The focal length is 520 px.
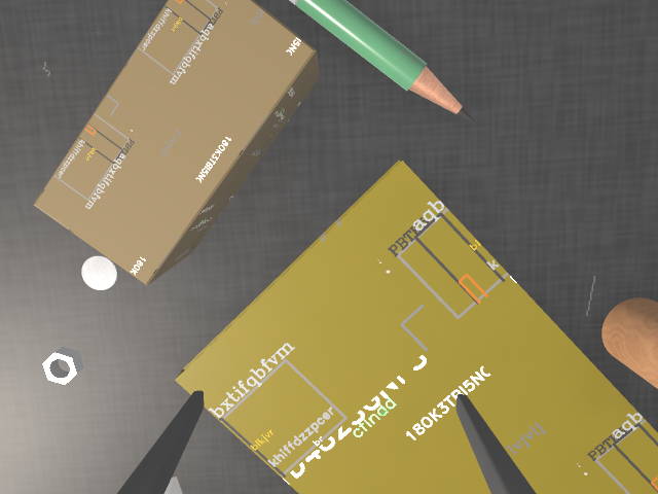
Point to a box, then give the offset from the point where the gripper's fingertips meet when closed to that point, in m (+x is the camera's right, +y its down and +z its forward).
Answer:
(180, 132), offset (-0.055, -0.090, 0.029)

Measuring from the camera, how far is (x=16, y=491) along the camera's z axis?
0.295 meters

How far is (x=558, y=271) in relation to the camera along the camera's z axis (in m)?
0.270

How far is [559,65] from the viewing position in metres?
0.252

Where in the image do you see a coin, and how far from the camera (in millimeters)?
(100, 273), 269 millimeters

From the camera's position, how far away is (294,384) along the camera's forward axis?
10.56 inches

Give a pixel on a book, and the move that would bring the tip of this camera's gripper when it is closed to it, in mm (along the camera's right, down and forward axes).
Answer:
(399, 359), offset (36, 10, 104)

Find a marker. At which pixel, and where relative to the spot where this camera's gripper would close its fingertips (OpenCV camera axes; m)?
(380, 50), offset (0.023, -0.137, 0.075)

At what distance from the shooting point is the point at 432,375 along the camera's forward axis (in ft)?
0.876

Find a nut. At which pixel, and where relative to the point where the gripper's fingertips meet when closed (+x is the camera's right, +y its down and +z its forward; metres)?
[57,371], offset (-0.145, 0.018, 0.116)

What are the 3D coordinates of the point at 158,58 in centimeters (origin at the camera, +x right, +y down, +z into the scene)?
(-6.1, -6.7, 18.6)

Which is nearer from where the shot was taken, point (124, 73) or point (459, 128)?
point (124, 73)

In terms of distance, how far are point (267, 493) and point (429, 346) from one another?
0.417ft

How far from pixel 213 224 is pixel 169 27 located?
0.347ft

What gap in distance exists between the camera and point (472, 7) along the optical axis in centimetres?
24.7

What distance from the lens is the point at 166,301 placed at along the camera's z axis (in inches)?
10.78

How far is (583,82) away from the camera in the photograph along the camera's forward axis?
9.96 inches

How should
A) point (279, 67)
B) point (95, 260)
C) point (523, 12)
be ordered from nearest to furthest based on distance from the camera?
point (279, 67), point (523, 12), point (95, 260)

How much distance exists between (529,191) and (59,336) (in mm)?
258

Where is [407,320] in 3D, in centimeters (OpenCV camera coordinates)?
(4.0, 3.7, 26.2)

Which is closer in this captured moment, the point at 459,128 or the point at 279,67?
the point at 279,67

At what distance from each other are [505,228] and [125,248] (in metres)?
0.181
